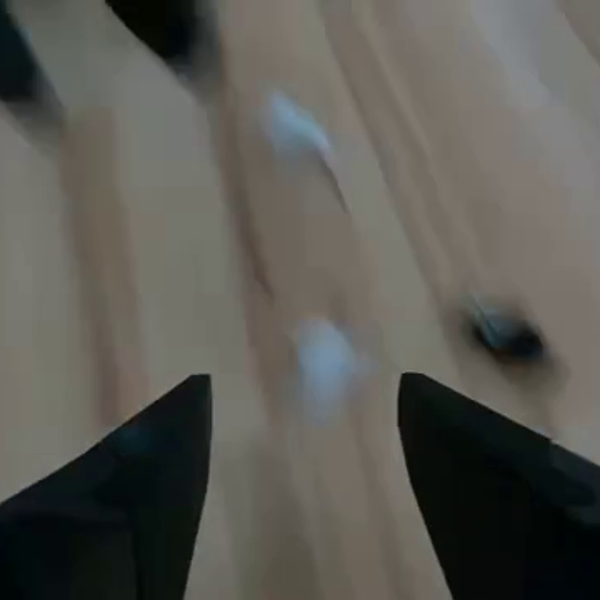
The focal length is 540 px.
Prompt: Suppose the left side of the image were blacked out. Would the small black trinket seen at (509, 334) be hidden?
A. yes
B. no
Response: B

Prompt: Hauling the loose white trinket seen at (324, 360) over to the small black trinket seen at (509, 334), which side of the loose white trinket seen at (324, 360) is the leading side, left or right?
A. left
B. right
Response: B

